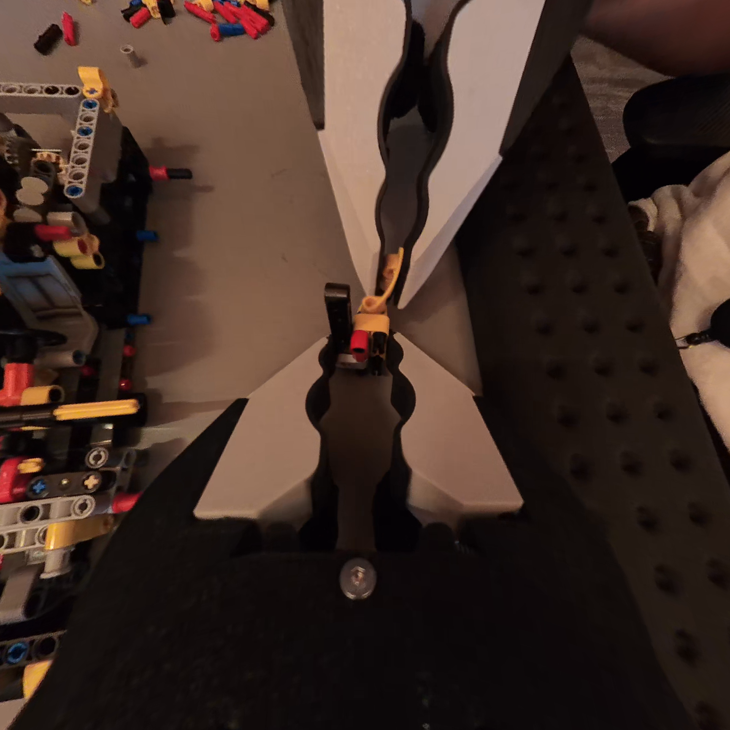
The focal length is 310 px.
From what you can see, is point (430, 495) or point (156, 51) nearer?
point (430, 495)

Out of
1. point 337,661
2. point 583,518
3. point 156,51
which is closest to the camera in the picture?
point 337,661

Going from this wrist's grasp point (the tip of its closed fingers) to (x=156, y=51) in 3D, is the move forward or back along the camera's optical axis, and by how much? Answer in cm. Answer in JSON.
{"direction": "forward", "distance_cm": 5.2}

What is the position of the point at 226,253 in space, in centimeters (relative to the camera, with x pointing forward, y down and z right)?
(16.7, -6.1, -7.6)

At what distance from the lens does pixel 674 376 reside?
0.475ft

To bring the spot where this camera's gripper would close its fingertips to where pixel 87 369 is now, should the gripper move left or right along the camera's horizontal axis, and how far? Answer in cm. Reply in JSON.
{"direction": "left", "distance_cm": 12.3}

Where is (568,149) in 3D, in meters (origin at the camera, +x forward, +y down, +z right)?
(0.182, -0.128, 0.121)

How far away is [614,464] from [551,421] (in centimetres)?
3.1

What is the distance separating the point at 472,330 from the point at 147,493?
15.3 centimetres

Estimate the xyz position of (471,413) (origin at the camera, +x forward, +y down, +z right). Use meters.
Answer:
(0.088, 0.014, 0.031)

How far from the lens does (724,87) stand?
26.7 cm

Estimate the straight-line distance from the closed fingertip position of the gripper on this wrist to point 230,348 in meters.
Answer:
0.067

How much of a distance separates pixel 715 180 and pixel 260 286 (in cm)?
34.7

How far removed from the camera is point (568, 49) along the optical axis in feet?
0.304

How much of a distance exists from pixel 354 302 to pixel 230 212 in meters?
0.089

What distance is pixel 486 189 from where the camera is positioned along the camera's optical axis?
17.0cm

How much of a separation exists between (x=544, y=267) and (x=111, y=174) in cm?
21.4

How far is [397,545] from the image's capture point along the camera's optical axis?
5.25 inches

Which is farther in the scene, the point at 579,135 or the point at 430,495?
the point at 579,135

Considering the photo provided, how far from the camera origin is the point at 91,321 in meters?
0.132

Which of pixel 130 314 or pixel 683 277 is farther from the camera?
pixel 683 277

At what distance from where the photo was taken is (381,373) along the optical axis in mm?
142

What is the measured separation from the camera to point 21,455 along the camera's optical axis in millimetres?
110

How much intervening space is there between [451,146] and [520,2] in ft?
0.122

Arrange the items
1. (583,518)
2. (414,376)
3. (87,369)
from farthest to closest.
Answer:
(87,369), (414,376), (583,518)

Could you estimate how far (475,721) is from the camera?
0.037 metres

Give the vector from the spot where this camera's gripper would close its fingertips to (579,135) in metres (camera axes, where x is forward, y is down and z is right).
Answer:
(0.033, -0.125, 0.130)
